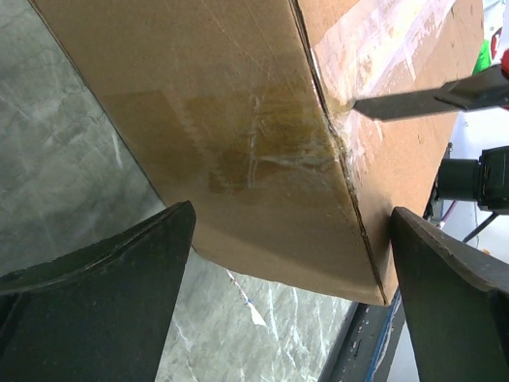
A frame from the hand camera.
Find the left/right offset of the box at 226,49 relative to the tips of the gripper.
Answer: About 1.5 centimetres to the left.
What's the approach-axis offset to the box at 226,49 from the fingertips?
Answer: Around 0.9 centimetres forward.
